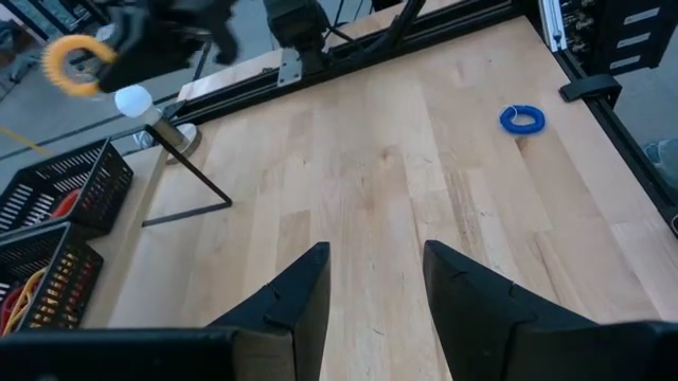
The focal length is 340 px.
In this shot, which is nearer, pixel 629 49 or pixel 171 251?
pixel 171 251

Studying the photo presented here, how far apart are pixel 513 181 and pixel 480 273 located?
1.196ft

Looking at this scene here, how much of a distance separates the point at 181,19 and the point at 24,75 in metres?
6.258

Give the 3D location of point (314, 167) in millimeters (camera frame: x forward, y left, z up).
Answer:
(533, 43, 41)

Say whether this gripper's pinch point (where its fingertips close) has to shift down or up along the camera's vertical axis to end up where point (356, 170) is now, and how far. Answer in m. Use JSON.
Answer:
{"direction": "up", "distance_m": 0.053}

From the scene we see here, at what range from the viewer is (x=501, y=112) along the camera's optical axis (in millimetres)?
464

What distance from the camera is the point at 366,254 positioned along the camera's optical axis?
0.417 m

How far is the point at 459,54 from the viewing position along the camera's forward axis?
1.841 ft

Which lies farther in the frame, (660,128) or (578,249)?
(660,128)

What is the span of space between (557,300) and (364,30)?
0.596m

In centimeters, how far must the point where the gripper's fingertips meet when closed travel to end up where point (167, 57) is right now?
30.3

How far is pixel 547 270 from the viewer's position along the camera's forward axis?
13.23 inches

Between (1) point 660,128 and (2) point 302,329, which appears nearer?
(2) point 302,329

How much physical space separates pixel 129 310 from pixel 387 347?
1.288ft

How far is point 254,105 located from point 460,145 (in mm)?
424

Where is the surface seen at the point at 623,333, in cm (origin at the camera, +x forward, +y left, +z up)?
(3.8, -3.2, -1.6)

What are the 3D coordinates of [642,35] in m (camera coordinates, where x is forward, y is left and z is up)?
(0.576, -0.510, 0.269)

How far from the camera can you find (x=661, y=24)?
1.847ft

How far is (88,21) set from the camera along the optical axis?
160.14 inches

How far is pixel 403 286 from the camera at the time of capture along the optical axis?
0.379 meters

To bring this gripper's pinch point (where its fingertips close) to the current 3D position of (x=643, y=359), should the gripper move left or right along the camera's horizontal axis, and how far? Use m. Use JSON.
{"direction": "right", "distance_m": 0.022}

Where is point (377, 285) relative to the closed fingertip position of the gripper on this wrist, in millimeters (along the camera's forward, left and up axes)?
(280, -31, -85)

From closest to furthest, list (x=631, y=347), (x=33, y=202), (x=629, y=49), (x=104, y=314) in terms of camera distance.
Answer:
1. (x=631, y=347)
2. (x=104, y=314)
3. (x=33, y=202)
4. (x=629, y=49)

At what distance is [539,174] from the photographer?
15.57 inches

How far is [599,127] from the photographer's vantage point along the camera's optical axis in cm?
40.1

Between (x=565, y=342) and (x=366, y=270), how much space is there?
1.199ft

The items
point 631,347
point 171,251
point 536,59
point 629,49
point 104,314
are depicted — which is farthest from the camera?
point 629,49
